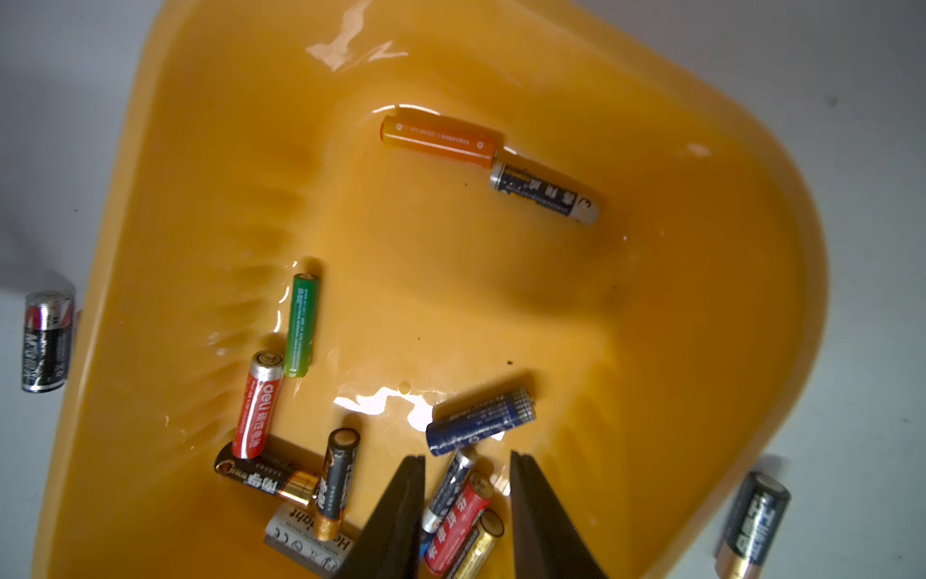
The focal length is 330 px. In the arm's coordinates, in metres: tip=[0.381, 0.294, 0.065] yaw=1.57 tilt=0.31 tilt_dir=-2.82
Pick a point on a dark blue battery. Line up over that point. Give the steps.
Dark blue battery: pixel (503, 413)
Spot straight below the gripper: (474, 389)
Error right in the picture ≈ 0.012 m
Error up in the picture ≈ -0.004 m
Picture right, in the arm's axes = (cos(yaw), sin(yaw)) = (cos(1.57), sin(1.57)) = (0.001, 1.000)
Picture up, in the arm's axes = (-sin(yaw), cos(yaw)) = (-1.000, 0.001)
Move = error right · picture right + error up · picture up = 0.012 · (0.001, 1.000) + (-0.004) · (-1.000, 0.001) = (0.004, 0.012) m
Goal = tip + move = (0.381, 0.294) + (0.004, 0.012) = (0.385, 0.306) m
Distance to move = √(0.004² + 0.012²) = 0.013 m
Lined up already (within 0.02 m)? 0.013 < 0.02, so yes
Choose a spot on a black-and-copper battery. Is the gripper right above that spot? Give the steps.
Black-and-copper battery: pixel (763, 497)
Spot straight below the gripper: (474, 389)
Error right in the picture ≈ 0.121 m
Error up in the picture ≈ -0.036 m
Picture right, in the arm's axes = (cos(yaw), sin(yaw)) = (cos(1.57), sin(1.57)) = (0.001, 1.000)
Picture up, in the arm's axes = (-sin(yaw), cos(yaw)) = (-1.000, 0.001)
Move = error right · picture right + error up · picture up = 0.121 · (0.001, 1.000) + (-0.036) · (-1.000, 0.001) = (0.036, 0.121) m
Goal = tip + move = (0.381, 0.294) + (0.036, 0.121) = (0.417, 0.415) m
Distance to move = √(0.036² + 0.121²) = 0.126 m
Lined up (within 0.02 m)? 0.126 ≥ 0.02, so no
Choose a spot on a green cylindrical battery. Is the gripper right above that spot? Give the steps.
Green cylindrical battery: pixel (304, 306)
Spot straight below the gripper: (474, 389)
Error right in the picture ≈ -0.072 m
Error up in the picture ≈ 0.035 m
Picture right, in the arm's axes = (cos(yaw), sin(yaw)) = (cos(1.57), sin(1.57)) = (0.001, 1.000)
Picture up, in the arm's axes = (-sin(yaw), cos(yaw)) = (-1.000, 0.001)
Move = error right · picture right + error up · picture up = -0.072 · (0.001, 1.000) + 0.035 · (-1.000, 0.001) = (-0.035, -0.072) m
Goal = tip + move = (0.381, 0.294) + (-0.035, -0.072) = (0.346, 0.222) m
Distance to move = √((-0.035)² + (-0.072)²) = 0.080 m
Lined up (within 0.02 m)? 0.080 ≥ 0.02, so no
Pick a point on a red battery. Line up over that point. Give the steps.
Red battery: pixel (265, 377)
Spot straight below the gripper: (474, 389)
Error right in the picture ≈ -0.091 m
Error up in the picture ≈ 0.005 m
Picture right, in the arm's axes = (cos(yaw), sin(yaw)) = (cos(1.57), sin(1.57)) = (0.001, 1.000)
Picture up, in the arm's axes = (-sin(yaw), cos(yaw)) = (-1.000, 0.001)
Move = error right · picture right + error up · picture up = -0.091 · (0.001, 1.000) + 0.005 · (-1.000, 0.001) = (-0.005, -0.091) m
Goal = tip + move = (0.381, 0.294) + (-0.005, -0.091) = (0.376, 0.203) m
Distance to move = √((-0.005)² + (-0.091)²) = 0.091 m
Lined up already (within 0.02 m)? 0.091 ≥ 0.02, so no
